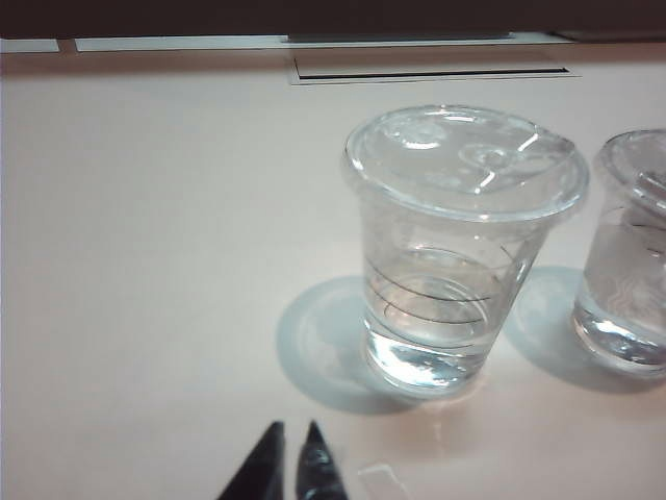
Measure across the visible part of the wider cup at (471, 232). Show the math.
Physical span ≈ 12.3 cm
Endpoints: (457, 106), (486, 356)
Apparent span = √((486 − 457)² + (356 − 106)²) = 252 px
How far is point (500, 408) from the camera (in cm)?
24.3
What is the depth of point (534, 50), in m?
0.760
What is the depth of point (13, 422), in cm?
23.0
